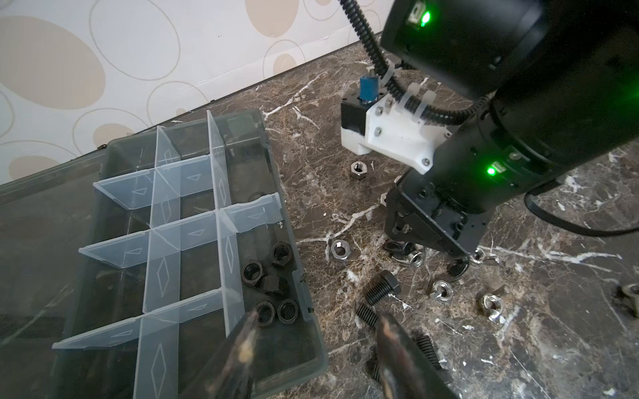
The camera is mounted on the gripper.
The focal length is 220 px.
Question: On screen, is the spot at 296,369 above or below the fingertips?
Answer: The spot at 296,369 appears below the fingertips in the photo.

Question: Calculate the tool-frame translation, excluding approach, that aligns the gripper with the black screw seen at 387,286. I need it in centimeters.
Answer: Move the gripper 7.0 centimeters to the right and 8.5 centimeters down.

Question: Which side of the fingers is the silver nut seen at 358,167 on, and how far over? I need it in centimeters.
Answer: Around 5.8 centimeters to the right.

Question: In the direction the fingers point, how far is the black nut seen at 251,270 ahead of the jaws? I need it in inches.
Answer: 4.6 inches along the approach axis.

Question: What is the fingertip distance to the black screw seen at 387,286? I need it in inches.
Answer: That's about 5.8 inches.

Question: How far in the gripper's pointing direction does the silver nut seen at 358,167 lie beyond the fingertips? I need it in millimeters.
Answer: Looks like 236 millimeters.

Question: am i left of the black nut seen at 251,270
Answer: No.

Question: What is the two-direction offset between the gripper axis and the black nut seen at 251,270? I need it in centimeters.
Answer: Aligning the claw with the black nut seen at 251,270 in the gripper's own frame takes 6.9 centimeters to the left and 8.4 centimeters down.

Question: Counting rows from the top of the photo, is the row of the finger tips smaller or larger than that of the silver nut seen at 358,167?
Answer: The row number is larger for the finger tips.

